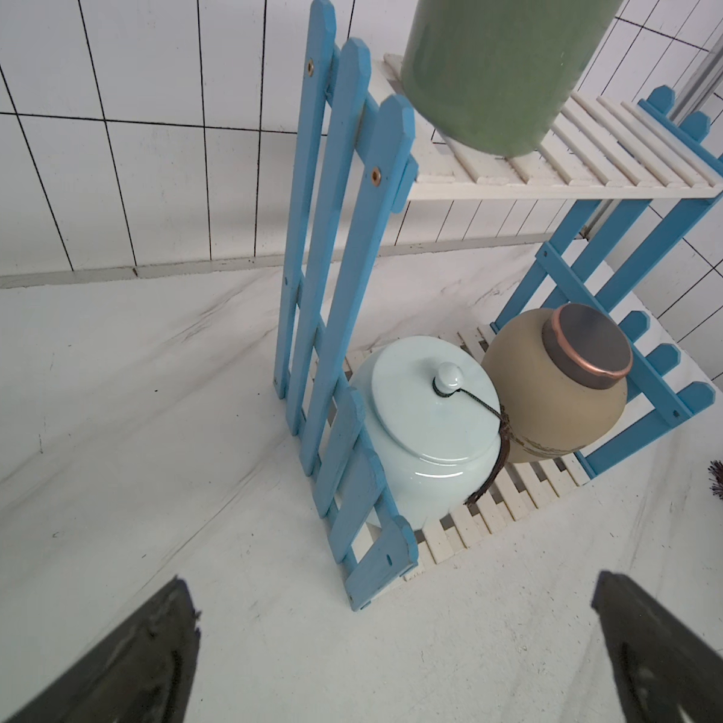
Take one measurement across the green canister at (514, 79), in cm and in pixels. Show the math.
Physical span ≈ 7.7 cm
Opposite edges: (400, 79), (578, 79)
Span in the image = 578 - 400 = 178 px
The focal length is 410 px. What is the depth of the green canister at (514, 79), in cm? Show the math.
Distance from the camera = focal length × physical span / span in the image = 410 × 7.7 / 178 = 17.7 cm
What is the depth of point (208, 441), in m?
0.348
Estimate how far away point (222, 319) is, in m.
0.420
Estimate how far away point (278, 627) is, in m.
0.292
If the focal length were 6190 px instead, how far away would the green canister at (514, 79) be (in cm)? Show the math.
Distance from the camera = focal length × physical span / span in the image = 6190 × 7.7 / 178 = 267.8 cm
